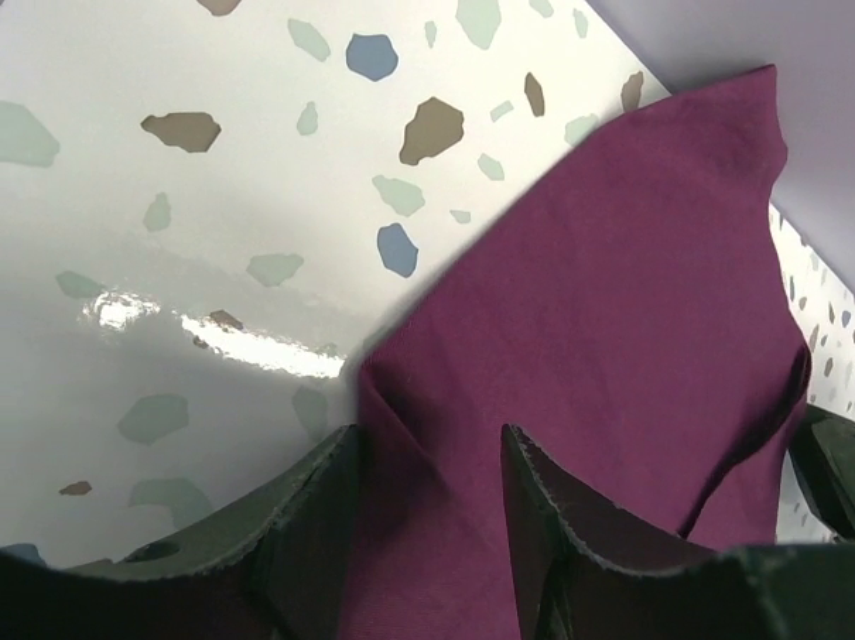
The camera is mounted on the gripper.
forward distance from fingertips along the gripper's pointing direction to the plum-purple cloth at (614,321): 66 mm
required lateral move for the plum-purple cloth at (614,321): Right
